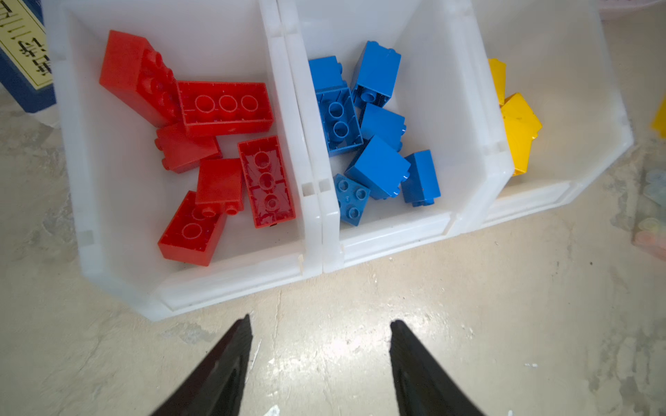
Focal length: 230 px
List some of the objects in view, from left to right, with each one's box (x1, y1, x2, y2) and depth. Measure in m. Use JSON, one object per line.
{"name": "white plastic bin", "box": [44, 0, 322, 320], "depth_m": 0.135}
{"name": "red toy brick", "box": [99, 30, 181, 128], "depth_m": 0.135}
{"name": "red toy brick", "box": [155, 124, 222, 173], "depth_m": 0.179}
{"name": "red toy brick", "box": [158, 191, 227, 266], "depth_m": 0.166}
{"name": "red toy brick", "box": [177, 81, 274, 136], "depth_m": 0.173}
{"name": "red toy brick", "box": [196, 159, 244, 216], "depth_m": 0.173}
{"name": "red toy brick", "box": [238, 136, 296, 228], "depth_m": 0.187}
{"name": "white plastic bin", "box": [278, 0, 513, 271], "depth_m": 0.171}
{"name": "blue toy brick", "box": [309, 56, 348, 100], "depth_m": 0.201}
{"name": "blue toy brick", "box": [319, 86, 363, 157], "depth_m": 0.195}
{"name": "blue toy brick", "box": [334, 174, 370, 226], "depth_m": 0.194}
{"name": "blue toy brick", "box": [345, 136, 410, 199], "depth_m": 0.188}
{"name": "blue toy brick", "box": [351, 41, 401, 108], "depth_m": 0.193}
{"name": "blue toy brick", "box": [360, 103, 406, 152], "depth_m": 0.208}
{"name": "blue toy brick", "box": [402, 150, 441, 207], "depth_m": 0.192}
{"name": "white plastic bin", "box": [472, 0, 633, 227], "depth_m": 0.208}
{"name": "yellow toy brick", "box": [488, 59, 506, 106], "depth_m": 0.207}
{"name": "yellow toy brick", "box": [501, 93, 543, 139], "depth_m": 0.210}
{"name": "yellow toy brick", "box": [504, 117, 533, 176], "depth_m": 0.205}

